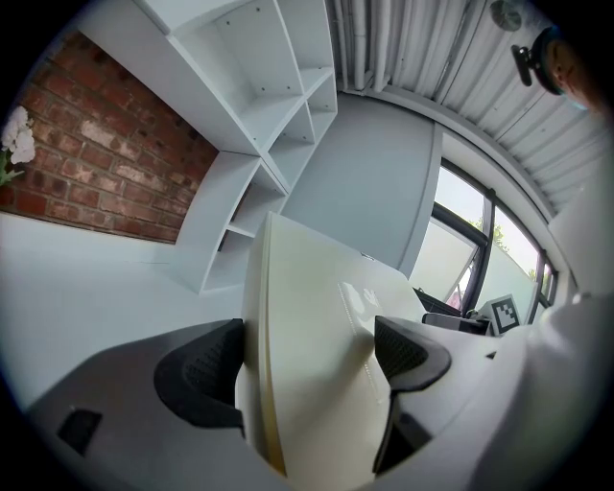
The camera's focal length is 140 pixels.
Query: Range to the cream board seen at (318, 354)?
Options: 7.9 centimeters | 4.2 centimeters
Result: 7.9 centimeters
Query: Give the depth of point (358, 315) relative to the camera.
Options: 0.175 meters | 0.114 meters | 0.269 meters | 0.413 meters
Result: 0.114 meters
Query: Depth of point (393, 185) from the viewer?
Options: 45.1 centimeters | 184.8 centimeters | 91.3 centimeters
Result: 91.3 centimeters
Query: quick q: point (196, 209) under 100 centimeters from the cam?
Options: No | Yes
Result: Yes
